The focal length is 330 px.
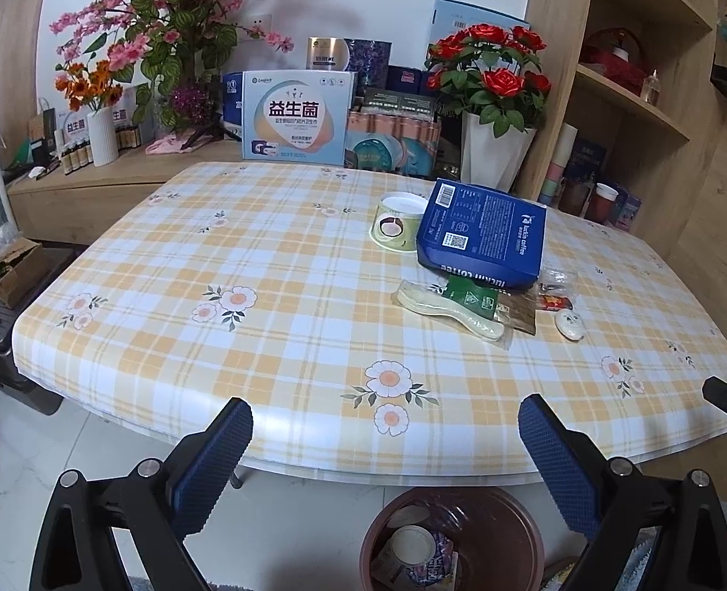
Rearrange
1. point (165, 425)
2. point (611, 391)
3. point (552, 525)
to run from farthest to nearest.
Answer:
point (552, 525)
point (611, 391)
point (165, 425)

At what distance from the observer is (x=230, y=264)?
14.44 inches

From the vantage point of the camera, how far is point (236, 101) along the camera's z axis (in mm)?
822

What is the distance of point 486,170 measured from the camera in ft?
2.21

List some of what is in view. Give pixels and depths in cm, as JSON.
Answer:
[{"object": "pale long packet", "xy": [455, 315], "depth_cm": 32.2}, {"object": "blue coffee box", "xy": [485, 234], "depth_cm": 37.2}, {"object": "paper cup", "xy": [397, 222], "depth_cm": 40.5}, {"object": "brown bin", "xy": [453, 554], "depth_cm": 48.7}, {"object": "bench", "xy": [181, 290], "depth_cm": 32.4}]

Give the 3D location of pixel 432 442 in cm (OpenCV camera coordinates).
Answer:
(5.1, 11.2, 23.0)

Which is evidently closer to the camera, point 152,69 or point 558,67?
point 558,67

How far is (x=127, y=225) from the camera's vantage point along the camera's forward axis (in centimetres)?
42.2

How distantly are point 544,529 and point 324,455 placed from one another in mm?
693

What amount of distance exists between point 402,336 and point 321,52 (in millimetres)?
770

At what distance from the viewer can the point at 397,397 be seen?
0.26 meters

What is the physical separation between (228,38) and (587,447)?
113.2cm

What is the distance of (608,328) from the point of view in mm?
351

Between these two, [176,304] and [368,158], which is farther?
[368,158]

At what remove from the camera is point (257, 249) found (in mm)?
396

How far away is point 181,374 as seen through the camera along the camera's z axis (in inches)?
9.64

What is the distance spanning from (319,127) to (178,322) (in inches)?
23.51

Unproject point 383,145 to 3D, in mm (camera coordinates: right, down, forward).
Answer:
(39, -320, 654)
